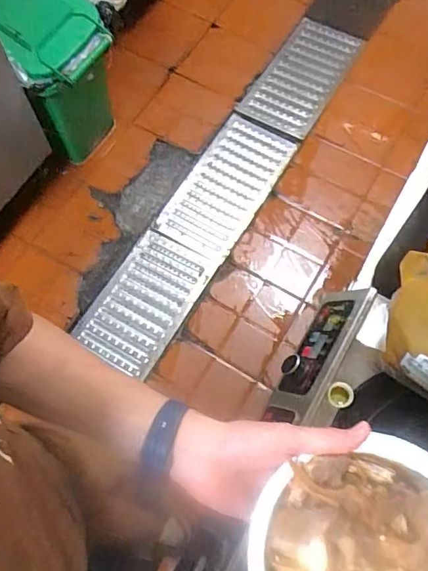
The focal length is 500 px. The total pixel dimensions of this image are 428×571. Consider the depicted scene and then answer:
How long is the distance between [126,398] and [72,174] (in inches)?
62.82

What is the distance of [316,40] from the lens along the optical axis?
224.8cm

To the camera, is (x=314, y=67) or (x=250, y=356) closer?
(x=250, y=356)

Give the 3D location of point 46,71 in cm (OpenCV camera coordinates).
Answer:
(-47.9, -61.2, 143.5)

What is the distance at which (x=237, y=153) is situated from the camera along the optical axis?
197.7 centimetres

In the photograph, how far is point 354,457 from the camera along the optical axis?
387 mm

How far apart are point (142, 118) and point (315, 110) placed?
70.0cm

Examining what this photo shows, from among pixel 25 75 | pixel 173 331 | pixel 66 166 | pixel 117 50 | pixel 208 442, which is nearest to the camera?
pixel 208 442

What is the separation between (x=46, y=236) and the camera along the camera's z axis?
1.785 meters

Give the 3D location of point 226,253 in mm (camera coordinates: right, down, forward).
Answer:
(45, -114, 1770)

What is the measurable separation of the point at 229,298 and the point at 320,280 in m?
0.311

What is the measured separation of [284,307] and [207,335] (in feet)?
0.894

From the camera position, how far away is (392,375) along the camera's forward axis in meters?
0.659

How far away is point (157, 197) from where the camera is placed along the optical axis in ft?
6.131

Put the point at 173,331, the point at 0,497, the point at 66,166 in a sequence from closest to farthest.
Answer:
the point at 0,497 < the point at 173,331 < the point at 66,166

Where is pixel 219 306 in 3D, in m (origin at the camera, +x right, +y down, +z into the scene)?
(0.018, 0.070, 1.663)

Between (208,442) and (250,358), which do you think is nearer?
(208,442)

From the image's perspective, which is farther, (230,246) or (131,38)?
(131,38)

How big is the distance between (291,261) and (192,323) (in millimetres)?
407

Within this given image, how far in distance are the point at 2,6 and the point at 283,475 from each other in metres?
1.635

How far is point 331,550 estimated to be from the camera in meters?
0.355

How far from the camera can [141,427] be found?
1.295 ft

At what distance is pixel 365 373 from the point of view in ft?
2.197
